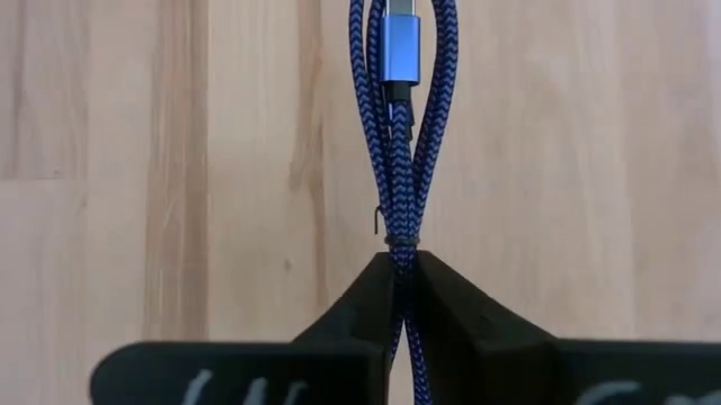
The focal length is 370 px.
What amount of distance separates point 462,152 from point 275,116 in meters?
0.083

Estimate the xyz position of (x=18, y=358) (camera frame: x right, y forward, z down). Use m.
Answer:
(-0.135, 0.141, 0.061)

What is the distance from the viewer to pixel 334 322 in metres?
0.064

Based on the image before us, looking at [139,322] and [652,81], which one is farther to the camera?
[652,81]

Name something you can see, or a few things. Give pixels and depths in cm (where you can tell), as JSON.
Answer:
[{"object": "metal-blue plug", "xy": [397, 51], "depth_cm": 9.4}, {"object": "thin tie", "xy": [397, 239]}, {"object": "blue-purple braided USB-C cable", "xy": [401, 134]}]

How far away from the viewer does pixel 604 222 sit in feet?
0.533

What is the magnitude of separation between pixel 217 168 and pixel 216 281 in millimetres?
47

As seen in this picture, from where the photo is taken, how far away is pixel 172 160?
5.92 inches

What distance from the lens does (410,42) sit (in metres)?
0.094

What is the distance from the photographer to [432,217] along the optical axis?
157mm

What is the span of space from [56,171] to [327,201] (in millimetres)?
111

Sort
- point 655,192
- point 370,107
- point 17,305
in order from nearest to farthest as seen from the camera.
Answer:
point 370,107 → point 17,305 → point 655,192

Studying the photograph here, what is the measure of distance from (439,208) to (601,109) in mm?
90

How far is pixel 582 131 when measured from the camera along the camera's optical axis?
165 millimetres

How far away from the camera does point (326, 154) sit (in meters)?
0.155

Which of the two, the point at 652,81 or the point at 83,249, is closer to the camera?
the point at 83,249

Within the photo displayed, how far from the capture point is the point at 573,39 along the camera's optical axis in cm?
16.7

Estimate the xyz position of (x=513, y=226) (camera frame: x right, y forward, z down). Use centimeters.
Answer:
(6.6, 15.9, 1.0)
